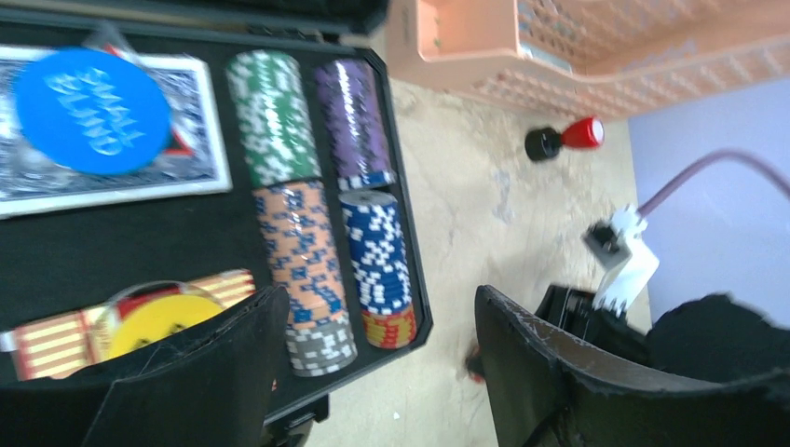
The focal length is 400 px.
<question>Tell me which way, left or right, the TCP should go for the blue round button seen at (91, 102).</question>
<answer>Left, no doubt.</answer>
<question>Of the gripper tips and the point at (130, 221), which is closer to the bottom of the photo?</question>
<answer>The gripper tips are nearer the bottom of the photo than the point at (130, 221).</answer>
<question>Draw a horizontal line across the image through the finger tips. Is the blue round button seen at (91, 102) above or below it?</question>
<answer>The blue round button seen at (91, 102) appears above the finger tips in the image.</answer>
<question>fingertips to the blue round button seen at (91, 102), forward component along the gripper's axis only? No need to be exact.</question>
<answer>Roughly 2 inches.</answer>
